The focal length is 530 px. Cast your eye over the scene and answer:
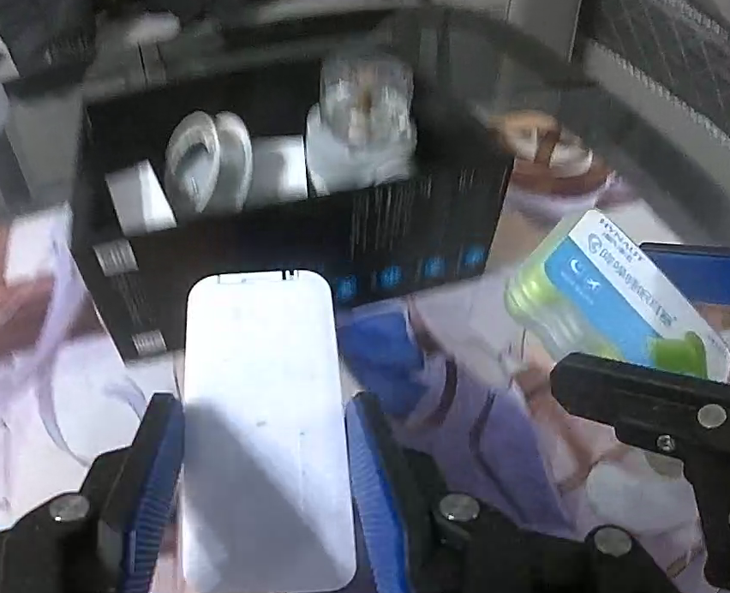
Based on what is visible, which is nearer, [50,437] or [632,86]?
[50,437]

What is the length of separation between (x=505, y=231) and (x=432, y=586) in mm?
238

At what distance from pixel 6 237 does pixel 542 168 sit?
0.34 meters

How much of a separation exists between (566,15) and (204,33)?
757mm

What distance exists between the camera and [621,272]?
0.14 meters

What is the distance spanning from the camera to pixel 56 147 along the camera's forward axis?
33.2 centimetres

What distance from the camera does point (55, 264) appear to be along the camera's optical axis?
0.25 meters

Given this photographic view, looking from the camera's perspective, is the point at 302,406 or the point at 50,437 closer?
the point at 302,406

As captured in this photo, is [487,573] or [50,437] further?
[50,437]

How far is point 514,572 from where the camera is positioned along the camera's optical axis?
69 millimetres

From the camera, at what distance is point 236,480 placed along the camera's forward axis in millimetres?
115

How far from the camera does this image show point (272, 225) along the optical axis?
0.18m

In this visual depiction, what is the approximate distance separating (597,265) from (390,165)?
0.13 metres

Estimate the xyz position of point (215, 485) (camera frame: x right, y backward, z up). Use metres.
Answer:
(-0.033, -0.113, -0.044)

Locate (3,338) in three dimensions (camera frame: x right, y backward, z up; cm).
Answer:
(-17.5, -21.3, -2.3)

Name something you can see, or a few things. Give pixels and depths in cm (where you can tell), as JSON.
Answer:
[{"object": "earplug box", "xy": [602, 301], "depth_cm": 13.6}, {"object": "open black box", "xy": [294, 240], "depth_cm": 19.2}, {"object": "flat white rounded case", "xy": [260, 421], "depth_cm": 12.2}, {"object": "glass jar", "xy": [363, 122]}]

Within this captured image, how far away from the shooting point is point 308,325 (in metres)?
0.14

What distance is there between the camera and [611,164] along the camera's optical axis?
1.146 ft
